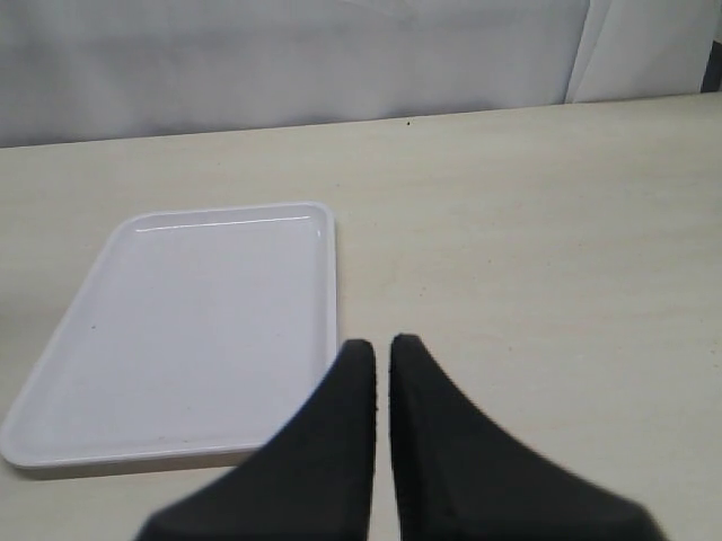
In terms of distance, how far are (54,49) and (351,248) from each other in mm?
450

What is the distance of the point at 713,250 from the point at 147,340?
1.476 ft

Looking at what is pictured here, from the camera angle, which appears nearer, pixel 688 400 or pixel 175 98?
pixel 688 400

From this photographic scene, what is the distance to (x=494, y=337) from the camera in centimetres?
38.9

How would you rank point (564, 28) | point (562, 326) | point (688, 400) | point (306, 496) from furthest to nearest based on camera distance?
point (564, 28)
point (562, 326)
point (688, 400)
point (306, 496)

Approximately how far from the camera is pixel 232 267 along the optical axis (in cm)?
47.0

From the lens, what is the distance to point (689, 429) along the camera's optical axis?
321 mm

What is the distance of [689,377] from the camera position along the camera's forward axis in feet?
1.156

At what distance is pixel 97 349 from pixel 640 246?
1.420ft

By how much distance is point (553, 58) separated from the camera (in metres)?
0.701

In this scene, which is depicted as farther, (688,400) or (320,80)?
(320,80)

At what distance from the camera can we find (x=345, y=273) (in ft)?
1.502

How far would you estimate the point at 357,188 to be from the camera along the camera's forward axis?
578 mm

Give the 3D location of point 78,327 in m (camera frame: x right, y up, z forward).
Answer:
(-0.208, -0.059, 0.415)

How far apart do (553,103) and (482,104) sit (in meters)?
0.095

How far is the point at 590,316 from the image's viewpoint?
40.2 cm

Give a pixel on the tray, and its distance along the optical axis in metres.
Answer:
(193, 327), 0.412 metres

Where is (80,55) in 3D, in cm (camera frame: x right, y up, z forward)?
(-32.8, 22.6, 65.9)
